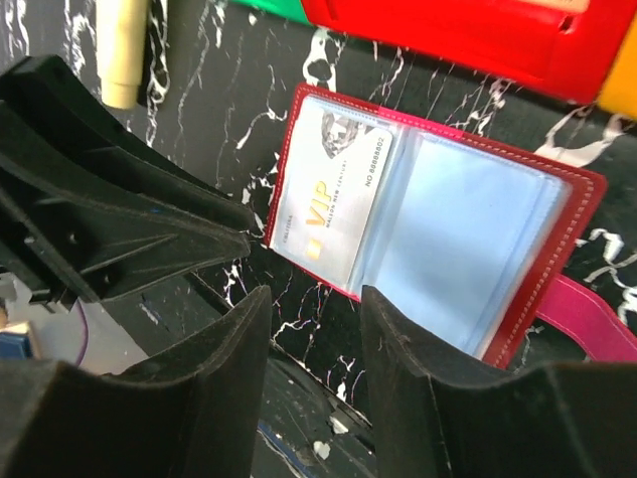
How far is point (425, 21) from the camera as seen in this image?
0.139m

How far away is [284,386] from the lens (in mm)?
291

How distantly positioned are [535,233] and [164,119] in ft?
0.915

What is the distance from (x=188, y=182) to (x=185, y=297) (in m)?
0.177

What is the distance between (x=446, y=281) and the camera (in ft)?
0.601

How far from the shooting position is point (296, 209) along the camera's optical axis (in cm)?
22.9

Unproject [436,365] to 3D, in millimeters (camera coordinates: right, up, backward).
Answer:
(23, -24, -75)

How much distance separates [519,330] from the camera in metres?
0.169

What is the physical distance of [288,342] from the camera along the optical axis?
27.3cm

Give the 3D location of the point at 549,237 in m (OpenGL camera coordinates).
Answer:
(0.091, 0.000, -0.154)

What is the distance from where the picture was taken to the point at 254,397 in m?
0.107

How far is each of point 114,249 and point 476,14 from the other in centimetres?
18.0

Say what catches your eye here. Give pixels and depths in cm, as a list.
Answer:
- white VIP card (334, 189): 21.2 cm

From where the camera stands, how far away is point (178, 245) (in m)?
0.196

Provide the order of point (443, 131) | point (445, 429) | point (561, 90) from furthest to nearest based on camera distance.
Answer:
point (443, 131) > point (561, 90) > point (445, 429)

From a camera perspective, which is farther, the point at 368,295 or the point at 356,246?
the point at 356,246

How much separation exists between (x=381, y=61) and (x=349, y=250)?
96 mm

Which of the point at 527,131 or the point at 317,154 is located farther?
the point at 317,154
